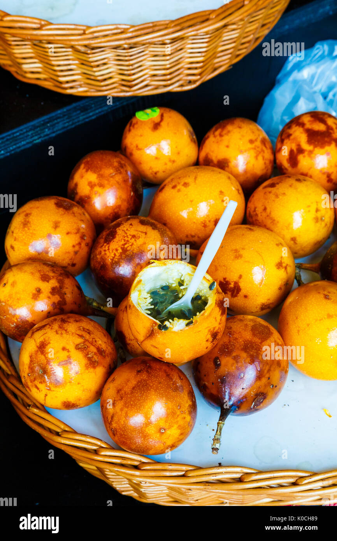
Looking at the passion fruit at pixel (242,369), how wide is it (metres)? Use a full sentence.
The estimated width of the passion fruit at pixel (242,369) is 0.059 metres.
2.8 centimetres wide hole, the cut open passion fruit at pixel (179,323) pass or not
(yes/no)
no
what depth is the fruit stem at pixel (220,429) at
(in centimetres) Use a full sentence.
The estimated depth of the fruit stem at pixel (220,429) from the camera is 46.8 centimetres.
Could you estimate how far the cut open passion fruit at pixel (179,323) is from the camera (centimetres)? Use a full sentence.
The cut open passion fruit at pixel (179,323) has a depth from the camera of 43.5 centimetres.
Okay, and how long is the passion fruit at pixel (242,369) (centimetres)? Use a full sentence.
Taking its longest dimension, the passion fruit at pixel (242,369) measures about 10.0 centimetres.
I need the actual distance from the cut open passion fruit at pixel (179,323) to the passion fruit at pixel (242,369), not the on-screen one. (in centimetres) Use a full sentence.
The distance of the cut open passion fruit at pixel (179,323) from the passion fruit at pixel (242,369) is about 6.9 centimetres.
